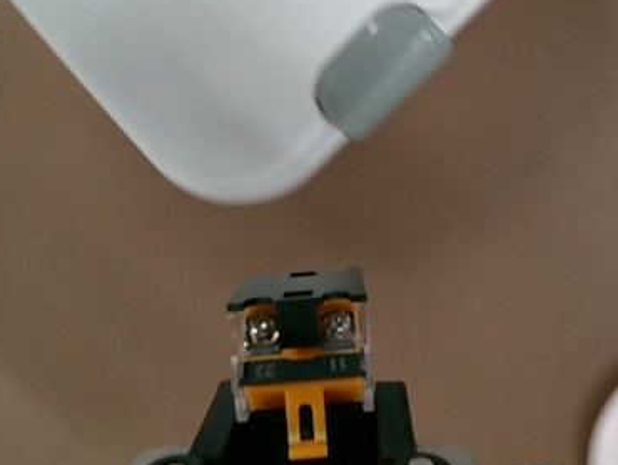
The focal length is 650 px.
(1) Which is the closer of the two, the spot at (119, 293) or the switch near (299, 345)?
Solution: the switch near (299, 345)
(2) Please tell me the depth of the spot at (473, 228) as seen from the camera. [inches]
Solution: approximately 17.3 inches
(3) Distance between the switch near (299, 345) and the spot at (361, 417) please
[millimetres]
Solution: approximately 21 millimetres
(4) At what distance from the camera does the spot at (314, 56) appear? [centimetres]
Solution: approximately 29.8 centimetres
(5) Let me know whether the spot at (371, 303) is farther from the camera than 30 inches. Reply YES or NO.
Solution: NO
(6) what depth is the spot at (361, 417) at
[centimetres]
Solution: approximately 13.6 centimetres
